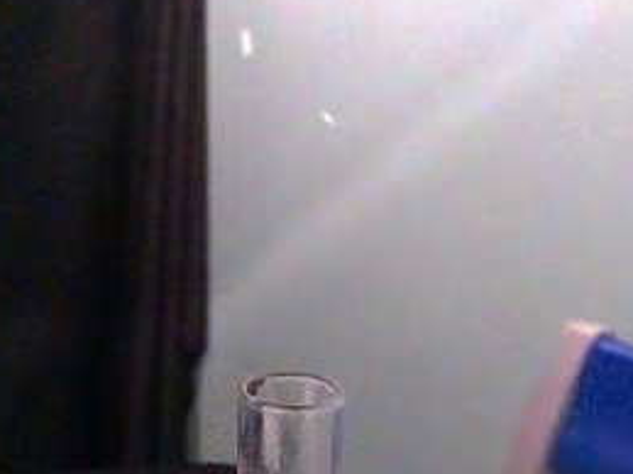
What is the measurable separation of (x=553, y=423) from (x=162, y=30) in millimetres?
784

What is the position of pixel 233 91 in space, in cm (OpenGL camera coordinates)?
(-9.3, 15.7, -107.3)

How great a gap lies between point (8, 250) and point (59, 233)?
0.062m

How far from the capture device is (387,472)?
805 mm

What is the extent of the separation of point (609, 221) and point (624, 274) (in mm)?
35

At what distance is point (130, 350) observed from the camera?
111.9cm

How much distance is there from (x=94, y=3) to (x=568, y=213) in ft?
2.190

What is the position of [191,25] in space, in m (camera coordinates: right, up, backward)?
(-0.146, 0.242, -1.133)

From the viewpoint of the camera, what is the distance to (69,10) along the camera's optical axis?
1.088m

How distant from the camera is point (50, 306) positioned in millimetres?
1099

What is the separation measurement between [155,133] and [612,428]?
30.47 inches

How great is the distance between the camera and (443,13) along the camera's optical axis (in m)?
0.755

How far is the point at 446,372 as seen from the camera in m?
0.741

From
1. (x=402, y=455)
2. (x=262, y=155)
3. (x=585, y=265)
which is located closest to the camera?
(x=585, y=265)

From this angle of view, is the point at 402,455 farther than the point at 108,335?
No

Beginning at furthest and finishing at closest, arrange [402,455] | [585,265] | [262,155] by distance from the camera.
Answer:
[262,155] > [402,455] > [585,265]

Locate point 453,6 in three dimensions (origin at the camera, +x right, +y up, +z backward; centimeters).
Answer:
(9.9, 16.9, -74.4)

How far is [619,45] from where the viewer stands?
0.604 meters

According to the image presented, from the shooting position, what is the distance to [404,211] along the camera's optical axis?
0.795 metres

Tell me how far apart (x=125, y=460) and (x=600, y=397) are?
0.791m

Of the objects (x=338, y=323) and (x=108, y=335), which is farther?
(x=108, y=335)

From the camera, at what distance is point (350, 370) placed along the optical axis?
859 mm

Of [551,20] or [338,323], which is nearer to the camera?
[551,20]
